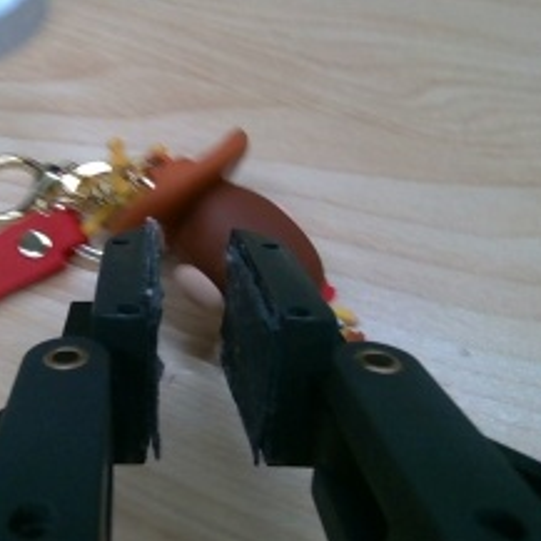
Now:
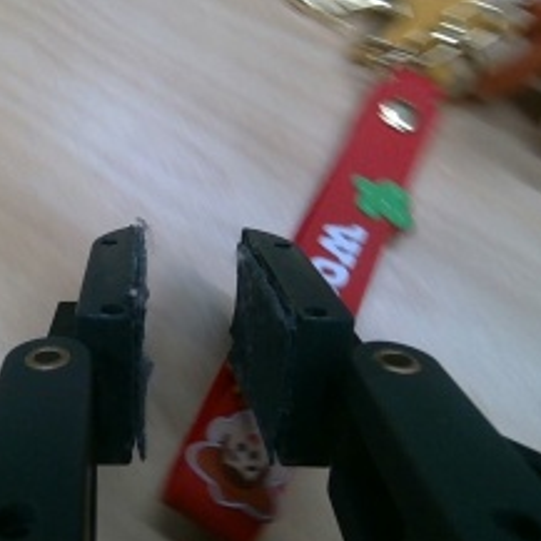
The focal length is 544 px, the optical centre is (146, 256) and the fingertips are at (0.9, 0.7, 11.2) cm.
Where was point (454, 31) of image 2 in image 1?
[101, 191]
